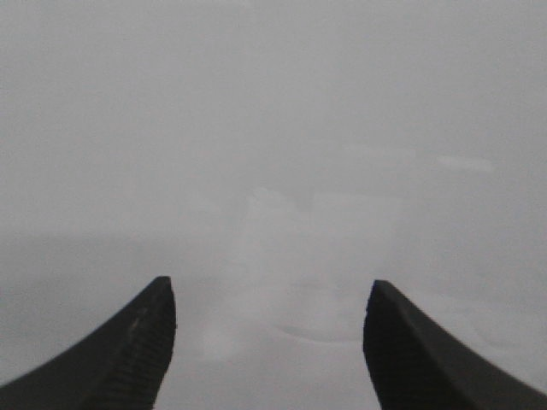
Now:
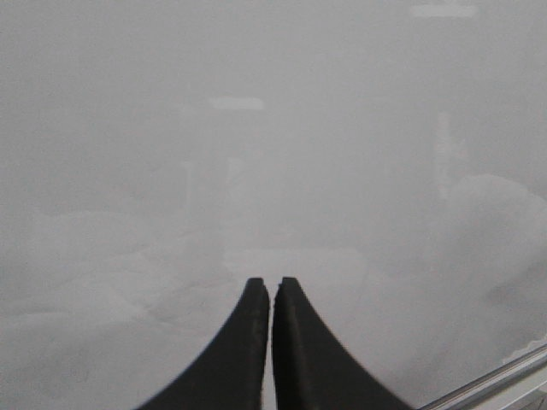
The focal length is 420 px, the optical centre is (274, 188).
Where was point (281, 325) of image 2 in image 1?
on the gripper
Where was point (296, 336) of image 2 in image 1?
on the gripper
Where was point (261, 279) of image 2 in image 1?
on the gripper
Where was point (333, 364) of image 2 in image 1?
on the gripper
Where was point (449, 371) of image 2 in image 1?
out of view
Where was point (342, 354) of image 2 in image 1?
on the gripper
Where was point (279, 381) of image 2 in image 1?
on the gripper
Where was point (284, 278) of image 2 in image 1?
on the gripper
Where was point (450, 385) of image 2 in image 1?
out of view
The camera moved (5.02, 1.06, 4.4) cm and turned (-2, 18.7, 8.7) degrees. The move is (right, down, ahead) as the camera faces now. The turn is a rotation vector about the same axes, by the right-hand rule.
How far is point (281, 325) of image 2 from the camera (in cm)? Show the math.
In image 1: it moves with the camera, so can't triangulate
Depth ≈ 9.5 cm
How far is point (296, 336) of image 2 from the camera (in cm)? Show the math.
In image 1: it moves with the camera, so can't triangulate
Depth ≈ 8.3 cm
